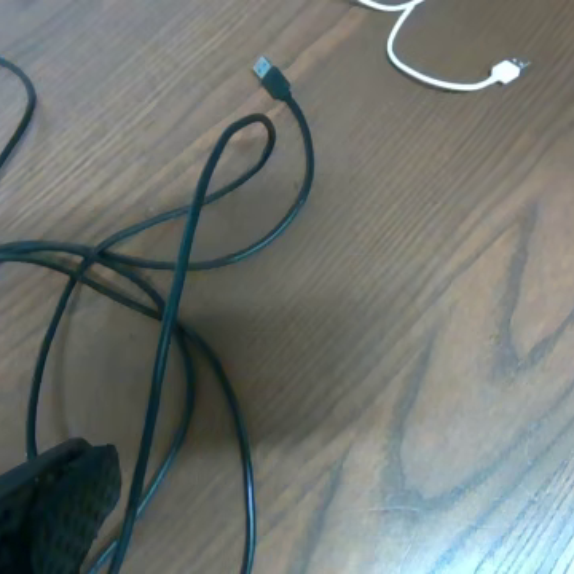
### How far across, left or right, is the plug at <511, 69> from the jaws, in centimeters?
11.1 centimeters right.

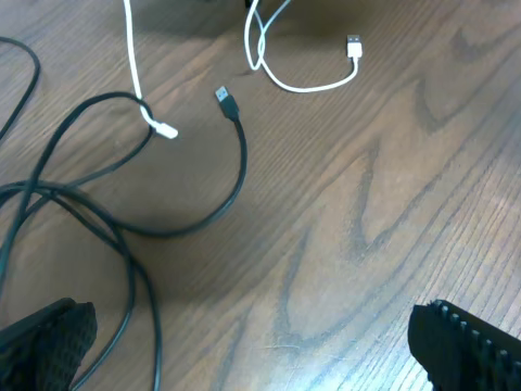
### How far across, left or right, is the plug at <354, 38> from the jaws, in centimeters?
10.5 centimeters right.

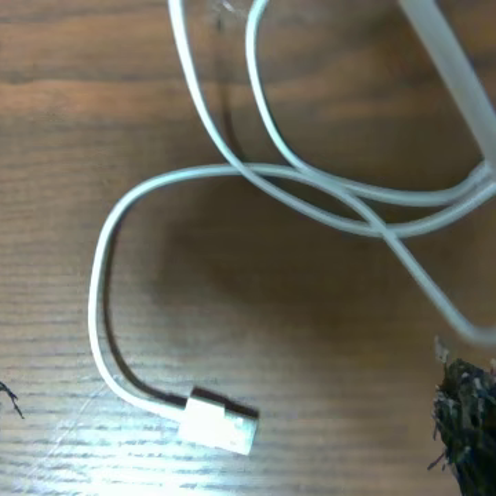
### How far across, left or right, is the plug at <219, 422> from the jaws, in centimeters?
0.5 centimeters right.

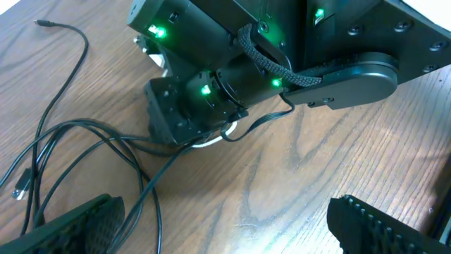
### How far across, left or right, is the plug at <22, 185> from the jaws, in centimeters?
27.1 centimeters left.

